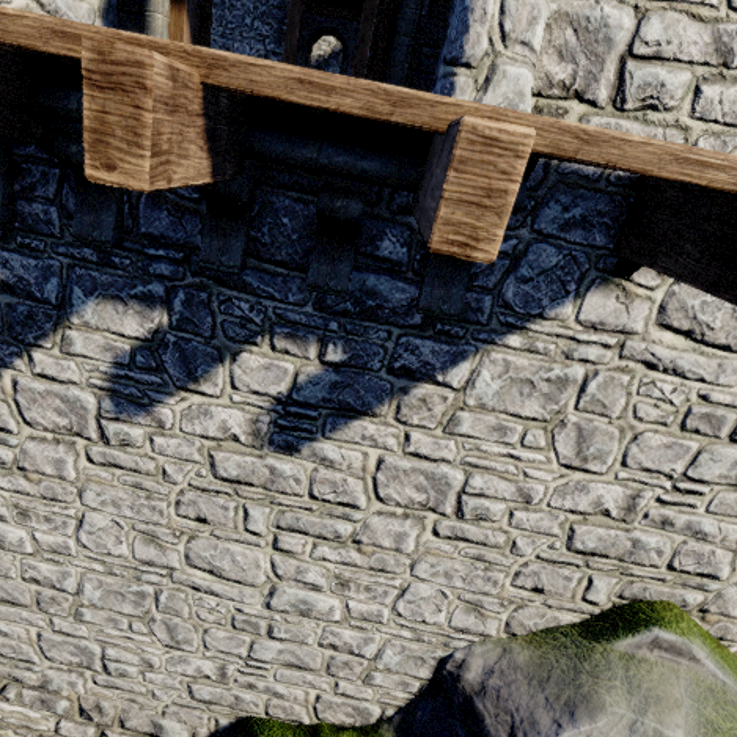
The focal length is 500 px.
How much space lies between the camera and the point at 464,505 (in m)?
4.85

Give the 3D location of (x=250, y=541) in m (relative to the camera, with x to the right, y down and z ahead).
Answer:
(-1.25, 1.82, 5.12)

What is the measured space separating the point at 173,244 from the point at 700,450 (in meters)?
4.76

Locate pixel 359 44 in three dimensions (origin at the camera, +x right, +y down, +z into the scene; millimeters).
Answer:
(-347, -9350, 14951)

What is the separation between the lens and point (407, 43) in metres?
4.22

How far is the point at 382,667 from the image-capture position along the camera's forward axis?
5.76 metres

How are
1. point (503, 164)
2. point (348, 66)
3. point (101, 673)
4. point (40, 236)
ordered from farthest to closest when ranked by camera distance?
1. point (348, 66)
2. point (101, 673)
3. point (40, 236)
4. point (503, 164)

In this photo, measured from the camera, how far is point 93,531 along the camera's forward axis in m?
5.16

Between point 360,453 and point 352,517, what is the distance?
76 cm

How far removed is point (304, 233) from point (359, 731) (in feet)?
19.8

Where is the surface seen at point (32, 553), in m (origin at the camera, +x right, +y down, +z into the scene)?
(-3.81, 2.10, 5.32)

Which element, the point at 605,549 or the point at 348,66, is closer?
the point at 605,549

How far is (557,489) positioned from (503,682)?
234cm

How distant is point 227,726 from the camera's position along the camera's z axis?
20.8 ft

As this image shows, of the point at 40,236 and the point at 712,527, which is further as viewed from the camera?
the point at 712,527

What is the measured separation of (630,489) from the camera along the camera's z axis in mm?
4717

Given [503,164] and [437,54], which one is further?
[437,54]

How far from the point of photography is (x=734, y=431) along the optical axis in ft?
14.6

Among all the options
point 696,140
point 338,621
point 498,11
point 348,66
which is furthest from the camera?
point 348,66

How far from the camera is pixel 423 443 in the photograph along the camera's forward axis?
4.61m

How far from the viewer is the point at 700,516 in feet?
15.8

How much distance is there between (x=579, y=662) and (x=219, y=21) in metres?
17.8

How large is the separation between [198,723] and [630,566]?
570 centimetres
